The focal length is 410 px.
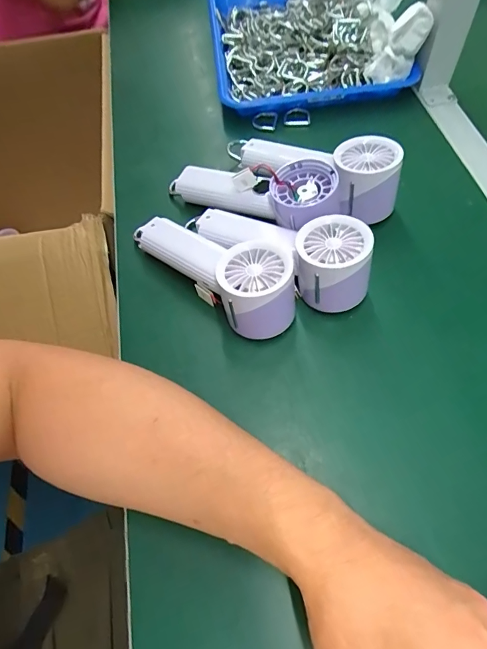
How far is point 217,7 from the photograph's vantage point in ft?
1.98

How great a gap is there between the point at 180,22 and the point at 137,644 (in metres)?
0.89

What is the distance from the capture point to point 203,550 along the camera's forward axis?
0.29m

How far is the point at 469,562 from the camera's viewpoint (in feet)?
0.97

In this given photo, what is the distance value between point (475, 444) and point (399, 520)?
3.26 inches

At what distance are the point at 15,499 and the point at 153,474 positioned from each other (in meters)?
0.98

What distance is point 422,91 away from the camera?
51.4 centimetres

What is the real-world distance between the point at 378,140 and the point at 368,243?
12.8 cm

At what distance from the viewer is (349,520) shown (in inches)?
9.30

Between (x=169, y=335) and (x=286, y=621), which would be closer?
(x=286, y=621)

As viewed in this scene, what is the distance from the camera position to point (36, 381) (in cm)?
27.9

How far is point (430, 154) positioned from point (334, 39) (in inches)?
8.46

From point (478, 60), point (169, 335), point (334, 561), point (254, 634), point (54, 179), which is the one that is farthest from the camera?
point (54, 179)

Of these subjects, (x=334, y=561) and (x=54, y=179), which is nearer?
(x=334, y=561)

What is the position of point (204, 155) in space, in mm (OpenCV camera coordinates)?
(-53, -227, 548)

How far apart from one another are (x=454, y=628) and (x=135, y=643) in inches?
7.80

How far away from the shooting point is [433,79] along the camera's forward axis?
1.658 ft

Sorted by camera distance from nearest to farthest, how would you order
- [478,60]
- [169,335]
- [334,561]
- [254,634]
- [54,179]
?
[334,561], [254,634], [169,335], [478,60], [54,179]

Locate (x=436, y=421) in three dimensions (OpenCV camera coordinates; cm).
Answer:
(15.3, 7.7, 32.3)

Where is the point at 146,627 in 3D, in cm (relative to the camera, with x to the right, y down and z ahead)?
(-6.4, 20.1, 27.0)

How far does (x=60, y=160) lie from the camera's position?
3.354 feet

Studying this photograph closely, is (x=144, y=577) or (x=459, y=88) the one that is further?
(x=459, y=88)

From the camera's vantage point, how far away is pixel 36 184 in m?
1.10
